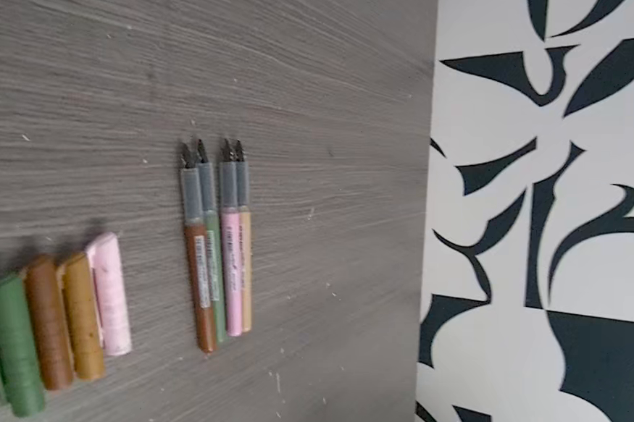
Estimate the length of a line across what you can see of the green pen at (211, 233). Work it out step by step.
Physical size: about 12.1 cm
Edges: (202, 141), (223, 341)
Size in pixels = sqrt((223 - 202)^2 + (341 - 141)^2) = 201 px
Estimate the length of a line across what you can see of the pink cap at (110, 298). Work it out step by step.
Physical size: about 5.8 cm
Edges: (100, 235), (120, 355)
Size in pixels = sqrt((120 - 100)^2 + (355 - 235)^2) = 122 px
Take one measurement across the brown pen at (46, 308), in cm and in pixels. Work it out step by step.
Physical size: about 5.8 cm
Edges: (38, 257), (60, 389)
Size in pixels = sqrt((60 - 38)^2 + (389 - 257)^2) = 134 px
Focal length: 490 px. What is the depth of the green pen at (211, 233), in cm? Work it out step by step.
Distance = focal length * physical size / size in pixels = 490 * 12.1 / 201 = 29.5 cm
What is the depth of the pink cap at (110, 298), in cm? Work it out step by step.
Distance = focal length * physical size / size in pixels = 490 * 5.8 / 122 = 23.3 cm
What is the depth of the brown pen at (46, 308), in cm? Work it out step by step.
Distance = focal length * physical size / size in pixels = 490 * 5.8 / 134 = 21.2 cm
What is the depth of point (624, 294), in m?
0.63
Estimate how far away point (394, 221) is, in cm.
59.4
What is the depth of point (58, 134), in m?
0.22
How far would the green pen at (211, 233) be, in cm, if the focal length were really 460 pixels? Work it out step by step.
Distance = focal length * physical size / size in pixels = 460 * 12.1 / 201 = 27.7 cm
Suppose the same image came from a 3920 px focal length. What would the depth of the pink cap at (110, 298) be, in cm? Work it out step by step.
Distance = focal length * physical size / size in pixels = 3920 * 5.8 / 122 = 186.4 cm
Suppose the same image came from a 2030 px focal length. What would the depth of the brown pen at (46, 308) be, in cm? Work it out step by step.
Distance = focal length * physical size / size in pixels = 2030 * 5.8 / 134 = 87.9 cm
